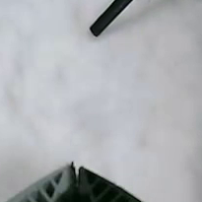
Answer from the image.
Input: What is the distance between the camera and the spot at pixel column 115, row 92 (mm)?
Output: 145 mm.
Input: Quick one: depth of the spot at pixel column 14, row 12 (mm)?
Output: 157 mm.
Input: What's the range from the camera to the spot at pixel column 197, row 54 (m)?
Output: 0.145 m.
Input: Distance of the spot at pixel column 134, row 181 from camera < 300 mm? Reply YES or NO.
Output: YES.
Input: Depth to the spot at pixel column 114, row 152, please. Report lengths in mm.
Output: 140 mm.
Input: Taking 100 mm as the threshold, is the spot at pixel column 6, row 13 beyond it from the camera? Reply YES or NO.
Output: YES.
